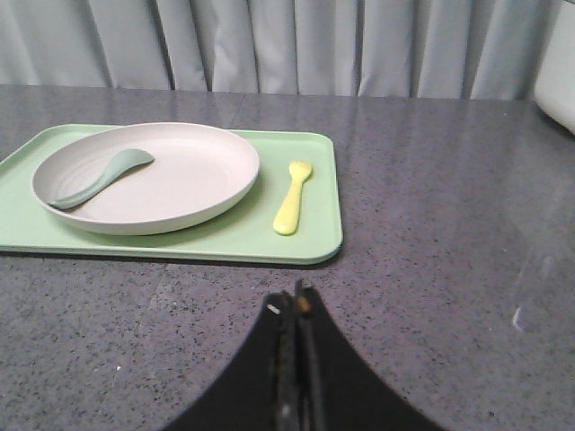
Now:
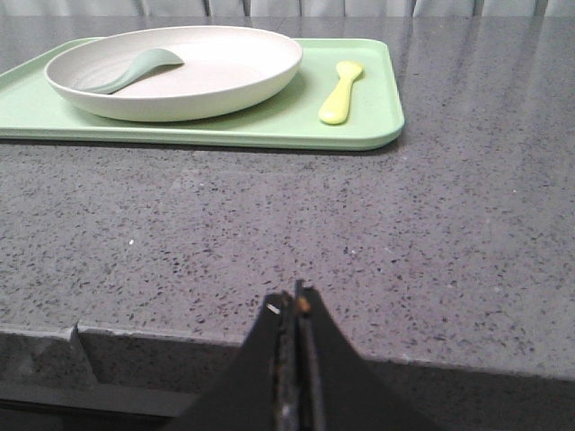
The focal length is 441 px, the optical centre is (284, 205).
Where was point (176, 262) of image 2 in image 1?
[156, 389]
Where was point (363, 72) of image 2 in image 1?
[311, 172]
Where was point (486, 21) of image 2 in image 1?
[420, 104]
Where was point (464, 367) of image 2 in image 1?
out of view
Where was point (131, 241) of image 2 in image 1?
[118, 368]
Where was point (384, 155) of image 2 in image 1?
[325, 269]
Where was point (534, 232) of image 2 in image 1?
[434, 353]
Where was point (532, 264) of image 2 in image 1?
[429, 384]
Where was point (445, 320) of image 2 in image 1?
out of view
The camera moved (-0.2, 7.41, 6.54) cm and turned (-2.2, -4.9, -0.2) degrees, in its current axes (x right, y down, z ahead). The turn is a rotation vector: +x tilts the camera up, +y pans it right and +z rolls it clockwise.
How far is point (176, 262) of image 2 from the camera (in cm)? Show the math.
In image 1: (156, 389)
Lens distortion: small
Corrected for the turn = (156, 389) rotated by (2.2, 4.9, 0.2) degrees = (197, 366)
Parallax in y = 366 − 262 = 104 px
Pixels from centre = 366 − 205 = 161 px
Depth = (focal length × move down − pixels from centre × move ahead) ÷ parallax = (441 × 7.41 − 161 × 6.54) ÷ 104 = (3267.81 − 1052.94) ÷ 104 = 2214.87 ÷ 104 = 21.3 cm
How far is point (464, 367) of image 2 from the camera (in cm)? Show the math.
In image 1: out of view, so can't triangulate
Depth ≈ 16.5 cm
